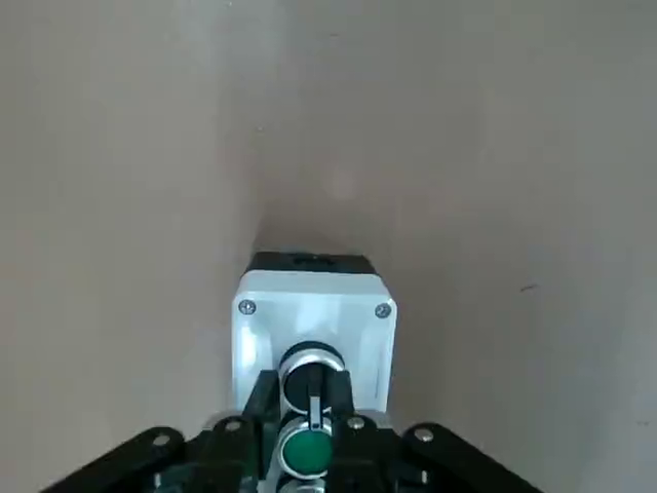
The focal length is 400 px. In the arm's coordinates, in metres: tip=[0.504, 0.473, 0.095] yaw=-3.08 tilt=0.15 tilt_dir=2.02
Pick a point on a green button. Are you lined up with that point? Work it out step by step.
Green button: pixel (306, 451)
Going straight down, the gripper lands at: (308, 382)
Gap right in the picture ≈ -0.001 m
Gap up in the picture ≈ -0.034 m
Picture right, in the arm's axes = (cos(yaw), sin(yaw)) = (cos(-3.08), sin(-3.08)) = (-0.998, -0.062)
Picture up, in the arm's axes = (-sin(yaw), cos(yaw)) = (0.062, -0.998)
Move = gap right × picture right + gap up × picture up = -0.001 × (-0.998, -0.062) + (-0.034) × (0.062, -0.998) = (-0.001, 0.034) m
Goal = tip + move = (0.504, 0.473) + (-0.001, 0.034) = (0.503, 0.507) m
Length of the move = √((-0.001)² + 0.034²) = 0.034 m
Lined up (within 0.02 m)? 0.034 ≥ 0.02, so no
